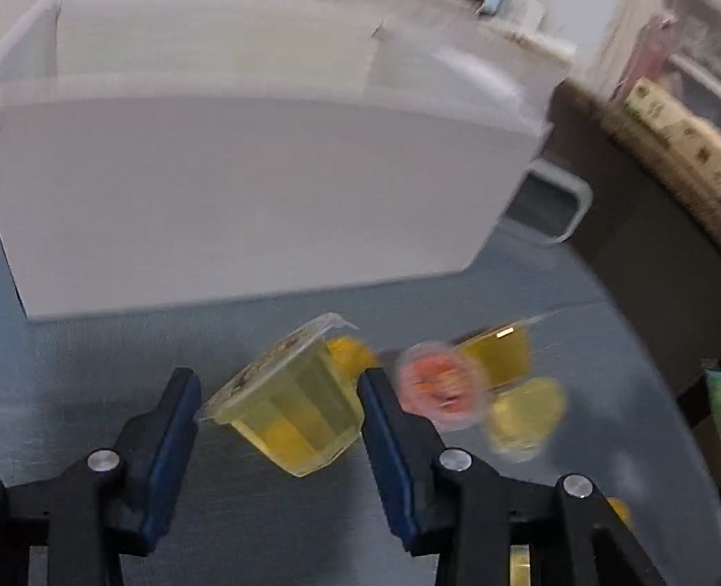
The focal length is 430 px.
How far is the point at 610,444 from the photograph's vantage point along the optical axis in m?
0.242

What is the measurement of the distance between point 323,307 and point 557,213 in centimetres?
24.9

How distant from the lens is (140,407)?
6.39 inches

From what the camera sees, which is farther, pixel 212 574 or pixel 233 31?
pixel 233 31

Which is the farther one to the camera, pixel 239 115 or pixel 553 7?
pixel 553 7

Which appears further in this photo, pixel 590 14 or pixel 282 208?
pixel 590 14

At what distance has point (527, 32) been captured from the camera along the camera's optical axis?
26.29 inches

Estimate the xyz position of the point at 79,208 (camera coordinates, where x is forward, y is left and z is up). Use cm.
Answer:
(13.5, 10.6, 3.2)

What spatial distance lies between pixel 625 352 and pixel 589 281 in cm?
8.3

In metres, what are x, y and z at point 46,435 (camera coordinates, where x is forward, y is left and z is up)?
(0.135, 0.126, -0.063)

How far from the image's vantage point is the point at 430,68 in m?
0.300

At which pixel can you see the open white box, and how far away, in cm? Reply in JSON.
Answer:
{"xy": [254, 197], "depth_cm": 17.2}

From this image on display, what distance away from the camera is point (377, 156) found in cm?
18.5

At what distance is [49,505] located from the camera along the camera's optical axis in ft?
0.191

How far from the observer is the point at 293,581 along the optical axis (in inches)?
5.43

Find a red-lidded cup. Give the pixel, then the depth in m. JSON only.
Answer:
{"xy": [441, 392], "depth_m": 0.189}

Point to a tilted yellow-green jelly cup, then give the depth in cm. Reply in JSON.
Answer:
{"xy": [299, 416], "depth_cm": 9.9}

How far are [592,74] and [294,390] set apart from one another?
33.09 inches

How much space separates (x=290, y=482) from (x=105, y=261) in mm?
125

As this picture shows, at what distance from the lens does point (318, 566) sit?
145 millimetres
